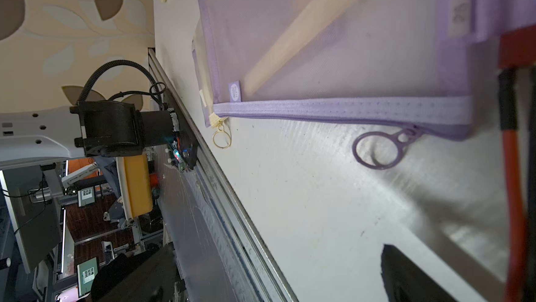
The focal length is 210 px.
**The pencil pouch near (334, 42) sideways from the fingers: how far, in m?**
I'd say 0.035 m to the right.

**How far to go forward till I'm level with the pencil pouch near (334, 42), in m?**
Roughly 0.071 m ahead of the tips.

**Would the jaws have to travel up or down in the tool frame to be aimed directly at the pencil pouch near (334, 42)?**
Move the gripper up.

